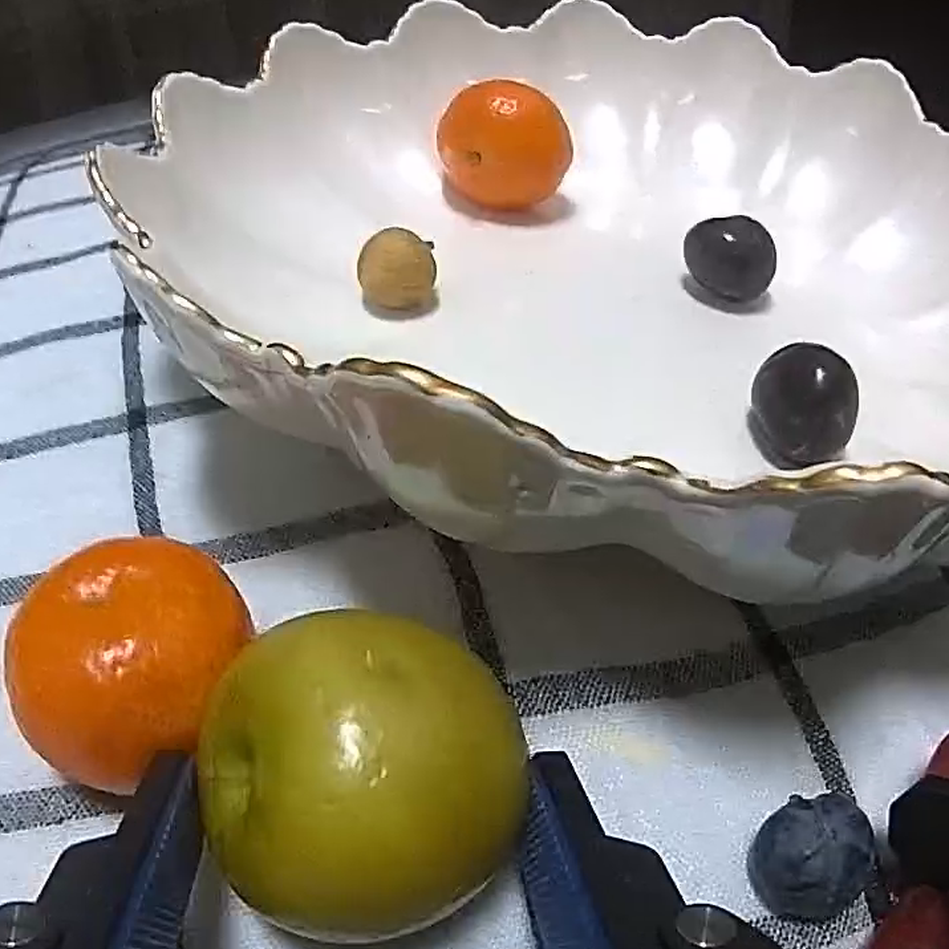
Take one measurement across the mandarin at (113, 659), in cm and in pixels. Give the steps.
Real size ≈ 4.4 cm
Edge pixels: (55, 770), (177, 540)
Size in pixels = √((177 − 55)² + (770 − 540)²) = 260 px
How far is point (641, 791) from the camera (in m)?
0.133
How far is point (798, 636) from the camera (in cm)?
15.1
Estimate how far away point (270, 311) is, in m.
0.200
